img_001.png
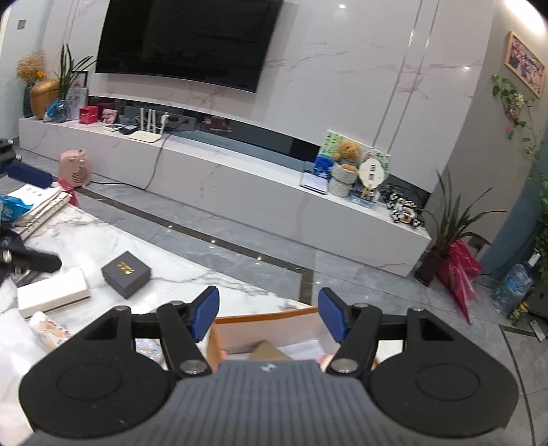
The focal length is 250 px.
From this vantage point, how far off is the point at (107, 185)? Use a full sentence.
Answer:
The point at (107, 185) lies at roughly 1.38 m from the camera.
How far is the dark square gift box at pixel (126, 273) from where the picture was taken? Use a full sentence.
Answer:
The estimated depth of the dark square gift box at pixel (126, 273) from the camera is 0.41 m.
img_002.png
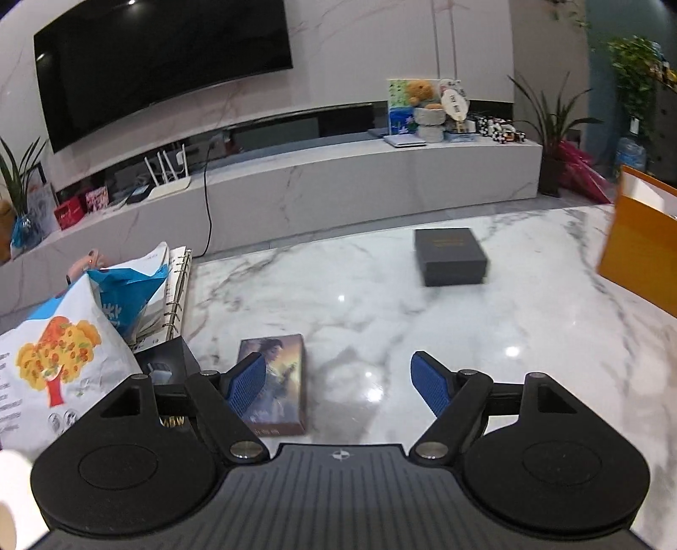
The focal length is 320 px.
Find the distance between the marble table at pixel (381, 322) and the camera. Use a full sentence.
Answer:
The z-distance from the camera to the marble table at pixel (381, 322) is 0.30 m.
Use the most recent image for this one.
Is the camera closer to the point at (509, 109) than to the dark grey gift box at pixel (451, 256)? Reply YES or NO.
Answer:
NO.
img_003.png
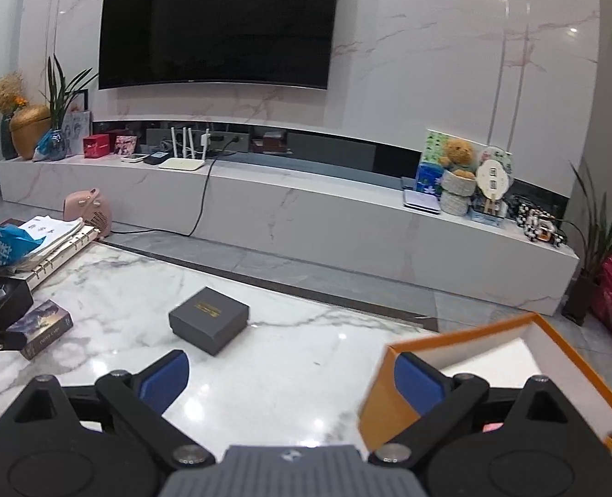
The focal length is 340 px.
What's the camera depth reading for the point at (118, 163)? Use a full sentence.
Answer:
From the viewpoint of this photo, the point at (118, 163) is 1.46 m away.
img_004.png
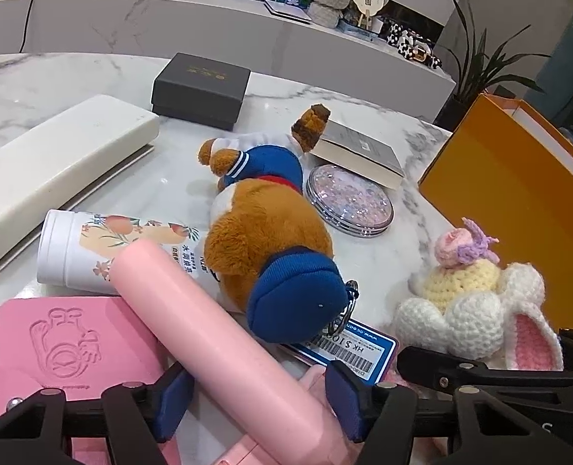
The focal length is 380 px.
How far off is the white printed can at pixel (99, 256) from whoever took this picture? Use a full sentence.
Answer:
The z-distance from the camera to the white printed can at pixel (99, 256) is 0.15 m.
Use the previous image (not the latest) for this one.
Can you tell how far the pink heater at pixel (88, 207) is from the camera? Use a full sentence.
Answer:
Relative to the camera, the pink heater at pixel (88, 207) sits at a depth of 1.29 m.
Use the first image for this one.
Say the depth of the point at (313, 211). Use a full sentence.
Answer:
The estimated depth of the point at (313, 211) from the camera is 1.31 m.
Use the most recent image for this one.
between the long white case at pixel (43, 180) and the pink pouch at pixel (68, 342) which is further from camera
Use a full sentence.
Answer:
As for the long white case at pixel (43, 180) and the pink pouch at pixel (68, 342), the farther away is the long white case.
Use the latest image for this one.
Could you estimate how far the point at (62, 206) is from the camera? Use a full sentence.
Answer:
The range from the camera to the point at (62, 206) is 0.19 m.
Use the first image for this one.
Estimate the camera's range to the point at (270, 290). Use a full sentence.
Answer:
The image puts the point at (270, 290) at a depth of 1.08 m.
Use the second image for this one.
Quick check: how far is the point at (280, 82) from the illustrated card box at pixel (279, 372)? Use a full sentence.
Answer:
The estimated distance from the illustrated card box at pixel (279, 372) to the point at (280, 82) is 1.32 m.
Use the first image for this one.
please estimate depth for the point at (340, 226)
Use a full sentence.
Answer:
Relative to the camera, the point at (340, 226) sits at a depth of 1.33 m.
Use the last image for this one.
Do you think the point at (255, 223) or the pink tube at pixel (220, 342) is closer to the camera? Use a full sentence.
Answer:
For the point at (255, 223) versus the pink tube at pixel (220, 342), closer to the camera is the pink tube at pixel (220, 342).
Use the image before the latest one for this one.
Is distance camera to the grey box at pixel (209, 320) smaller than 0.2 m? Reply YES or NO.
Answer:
NO.
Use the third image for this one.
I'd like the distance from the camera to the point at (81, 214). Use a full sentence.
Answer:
The range from the camera to the point at (81, 214) is 1.28 m.
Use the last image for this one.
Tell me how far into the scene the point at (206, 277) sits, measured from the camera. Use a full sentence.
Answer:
Looking through the camera, the point at (206, 277) is about 0.19 m away.
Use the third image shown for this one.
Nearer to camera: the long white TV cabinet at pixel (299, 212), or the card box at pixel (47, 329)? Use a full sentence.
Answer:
Of the long white TV cabinet at pixel (299, 212) and the card box at pixel (47, 329), the shallower in depth is the card box.
